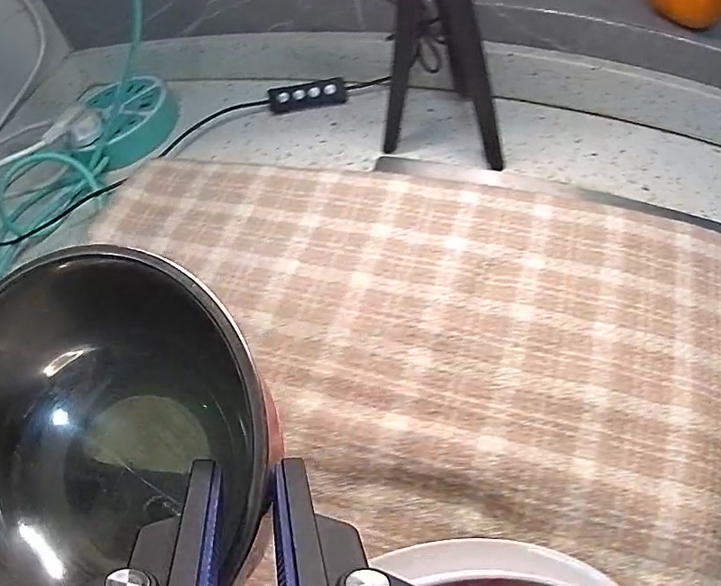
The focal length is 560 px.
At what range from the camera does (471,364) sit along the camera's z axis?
0.931 feet

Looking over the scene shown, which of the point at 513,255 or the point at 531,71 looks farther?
the point at 531,71

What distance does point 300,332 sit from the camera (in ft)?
1.007

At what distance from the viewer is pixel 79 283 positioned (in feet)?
0.468

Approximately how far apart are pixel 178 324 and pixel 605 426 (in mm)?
211

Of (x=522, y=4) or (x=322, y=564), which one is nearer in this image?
(x=322, y=564)

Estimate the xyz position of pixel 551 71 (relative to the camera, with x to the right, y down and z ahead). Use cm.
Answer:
(16.3, -17.9, 41.4)

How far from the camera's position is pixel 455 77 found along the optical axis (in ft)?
1.427

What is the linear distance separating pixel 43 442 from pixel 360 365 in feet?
0.570

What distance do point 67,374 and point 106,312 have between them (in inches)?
1.00

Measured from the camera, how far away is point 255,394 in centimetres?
11.6

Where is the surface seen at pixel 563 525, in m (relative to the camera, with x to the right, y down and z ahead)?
(0.098, 0.102, 0.229)

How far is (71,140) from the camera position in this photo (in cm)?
43.9

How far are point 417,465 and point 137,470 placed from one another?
0.144 m

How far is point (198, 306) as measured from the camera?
0.131m

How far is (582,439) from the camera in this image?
25.1 centimetres

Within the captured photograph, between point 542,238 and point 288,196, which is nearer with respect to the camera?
point 542,238
